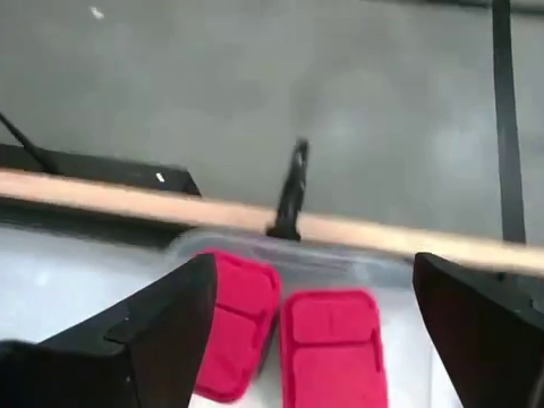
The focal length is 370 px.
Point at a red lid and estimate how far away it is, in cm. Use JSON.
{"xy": [331, 351], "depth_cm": 17.0}
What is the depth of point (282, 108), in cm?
131.2
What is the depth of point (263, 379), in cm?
24.4
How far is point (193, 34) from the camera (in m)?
1.446
